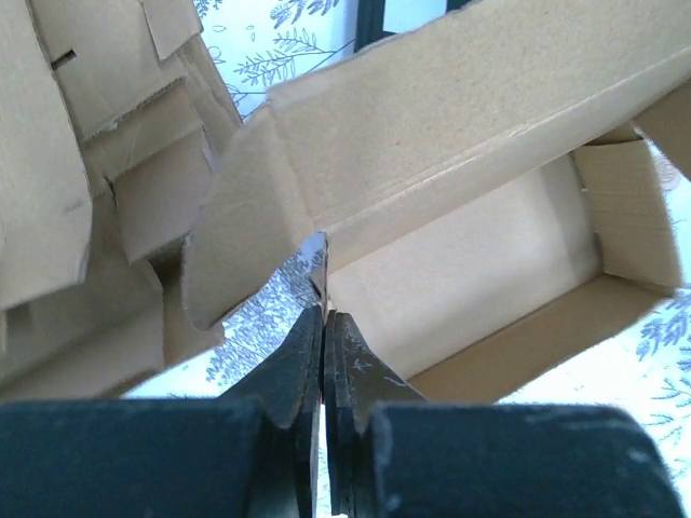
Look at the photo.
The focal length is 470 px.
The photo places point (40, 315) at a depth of 0.221 metres.
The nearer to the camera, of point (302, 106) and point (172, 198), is point (302, 106).
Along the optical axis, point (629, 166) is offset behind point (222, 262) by 0.140 metres.
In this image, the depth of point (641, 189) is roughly 0.250 metres.
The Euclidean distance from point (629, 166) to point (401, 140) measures 0.204 metres.
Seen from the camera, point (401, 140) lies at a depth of 0.100 metres.
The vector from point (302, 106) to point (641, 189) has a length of 0.235 metres.
